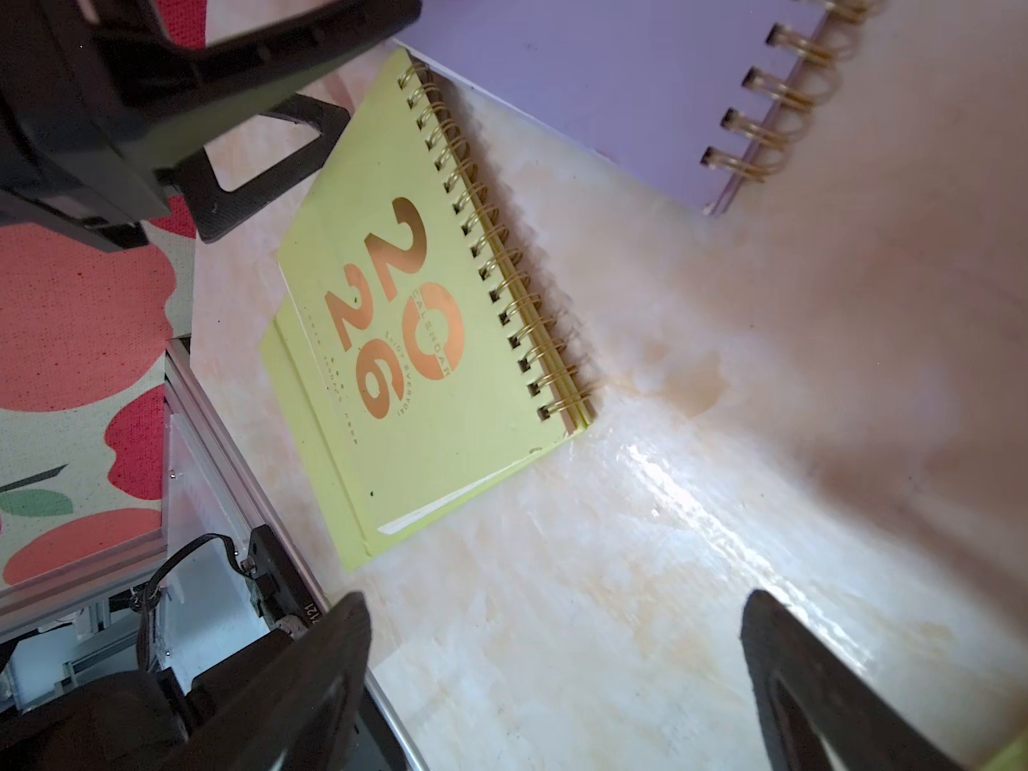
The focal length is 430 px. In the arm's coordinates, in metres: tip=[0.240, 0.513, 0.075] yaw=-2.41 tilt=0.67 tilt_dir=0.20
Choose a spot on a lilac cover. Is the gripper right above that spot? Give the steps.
Lilac cover: at (628, 73)
Spot straight below the gripper: (653, 517)
Offset right in the image ≈ -0.006 m
Offset up in the image ≈ 0.121 m
Image right, in the arm's axes = (cos(yaw), sin(yaw)) = (cos(-2.41), sin(-2.41)) = (-0.744, -0.668)
Image up, in the arm's axes = (-sin(yaw), cos(yaw)) = (0.668, -0.744)
Move = offset right · image right + offset up · image up = -0.006 · (-0.744, -0.668) + 0.121 · (0.668, -0.744) = (0.085, -0.086) m
New position = tip + move = (0.240, 0.513) + (0.085, -0.086) = (0.325, 0.427) m
Distance to move = √(0.085² + (-0.086)²) = 0.121 m
Lined up (within 0.02 m)? 0.121 ≥ 0.02, so no
